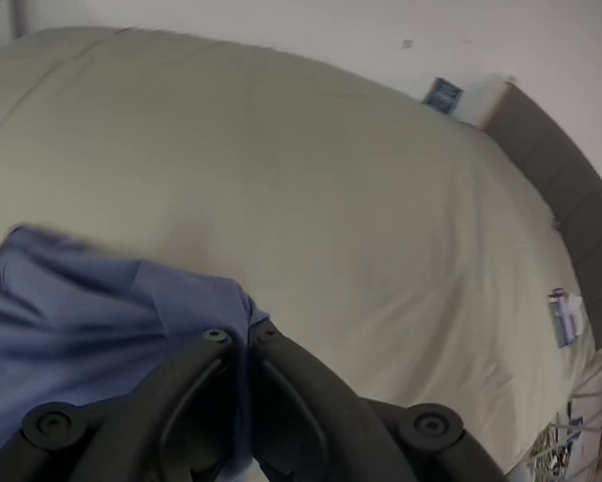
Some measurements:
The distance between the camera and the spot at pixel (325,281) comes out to 30 cm.
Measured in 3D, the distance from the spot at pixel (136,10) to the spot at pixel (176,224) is 89 cm.
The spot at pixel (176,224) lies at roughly 26 cm from the camera.
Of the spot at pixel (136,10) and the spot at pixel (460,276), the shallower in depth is the spot at pixel (460,276).
